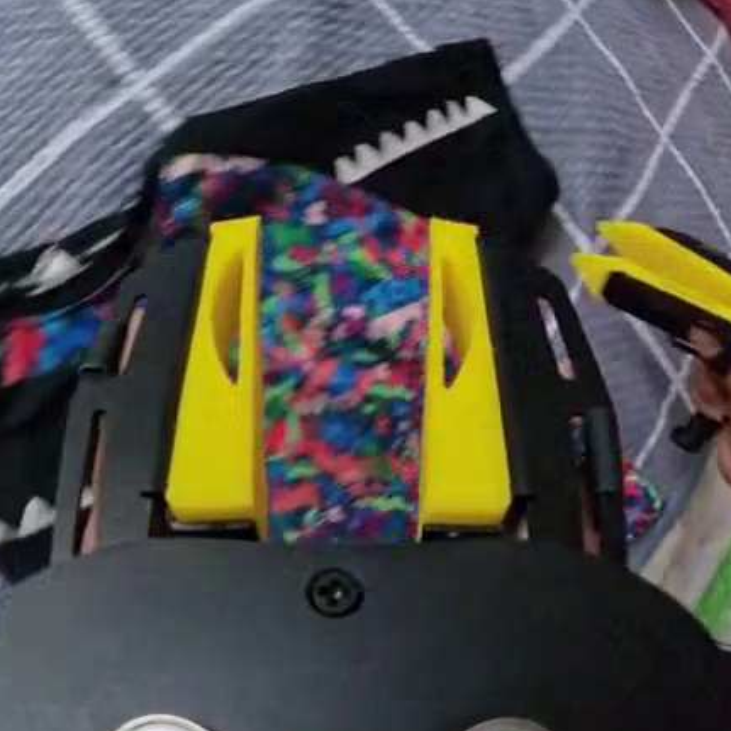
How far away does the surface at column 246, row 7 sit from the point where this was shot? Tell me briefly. Maybe 235 millimetres.
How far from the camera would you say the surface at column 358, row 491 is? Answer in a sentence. Its depth is about 283 millimetres.
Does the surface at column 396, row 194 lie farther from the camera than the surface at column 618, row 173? no
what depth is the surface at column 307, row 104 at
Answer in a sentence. I'd estimate 244 millimetres.
